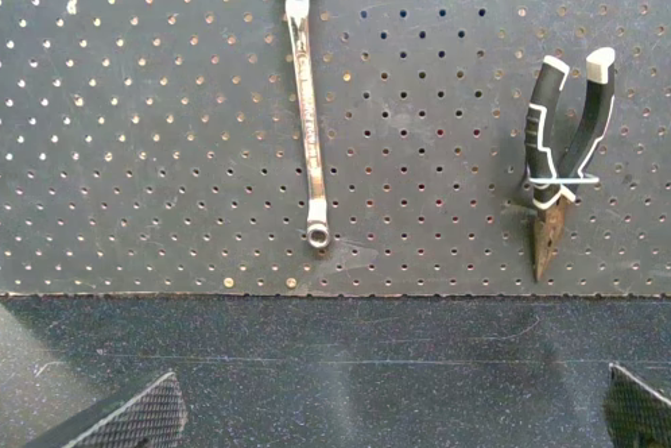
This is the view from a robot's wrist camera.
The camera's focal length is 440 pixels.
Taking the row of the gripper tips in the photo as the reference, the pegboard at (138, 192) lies above it.
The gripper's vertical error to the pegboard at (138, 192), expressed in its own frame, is 2 inches down.
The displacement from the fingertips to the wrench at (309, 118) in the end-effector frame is 3 inches to the left, 0 inches up and 9 inches forward.
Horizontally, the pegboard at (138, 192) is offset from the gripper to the left.
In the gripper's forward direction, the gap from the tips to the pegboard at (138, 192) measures 9 inches.
